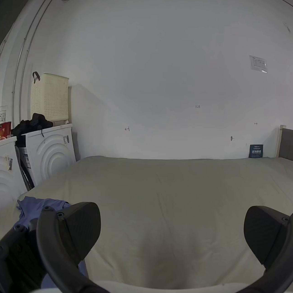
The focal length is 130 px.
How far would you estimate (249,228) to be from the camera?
0.185 feet

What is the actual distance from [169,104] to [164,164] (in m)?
0.515

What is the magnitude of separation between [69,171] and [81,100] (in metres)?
0.771

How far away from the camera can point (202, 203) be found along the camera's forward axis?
0.483m

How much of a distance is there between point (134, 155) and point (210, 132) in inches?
29.05

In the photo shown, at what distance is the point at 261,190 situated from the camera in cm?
45.5

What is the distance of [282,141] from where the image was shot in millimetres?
770

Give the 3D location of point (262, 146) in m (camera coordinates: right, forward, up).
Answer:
(1.152, 0.934, -0.003)

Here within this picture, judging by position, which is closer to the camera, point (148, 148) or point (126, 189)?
point (126, 189)

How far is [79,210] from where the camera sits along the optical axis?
72 mm

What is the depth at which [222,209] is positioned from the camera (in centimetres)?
42.1

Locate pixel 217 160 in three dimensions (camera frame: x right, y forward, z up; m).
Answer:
(0.595, 0.973, -0.122)

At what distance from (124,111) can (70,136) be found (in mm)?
618

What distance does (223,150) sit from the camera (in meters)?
1.043

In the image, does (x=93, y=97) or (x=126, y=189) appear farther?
(x=93, y=97)

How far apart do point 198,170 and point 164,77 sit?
2.732 feet

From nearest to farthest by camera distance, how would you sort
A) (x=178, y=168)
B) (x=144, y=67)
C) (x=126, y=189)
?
(x=126, y=189), (x=178, y=168), (x=144, y=67)

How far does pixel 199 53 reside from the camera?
2.953 ft

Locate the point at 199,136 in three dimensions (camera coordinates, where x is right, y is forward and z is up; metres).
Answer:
(0.468, 1.069, 0.085)

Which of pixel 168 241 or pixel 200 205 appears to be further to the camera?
pixel 200 205

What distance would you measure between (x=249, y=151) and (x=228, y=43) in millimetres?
1111

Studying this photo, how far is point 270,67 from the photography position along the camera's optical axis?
0.723m

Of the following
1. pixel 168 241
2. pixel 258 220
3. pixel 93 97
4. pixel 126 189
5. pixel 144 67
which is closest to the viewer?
pixel 258 220
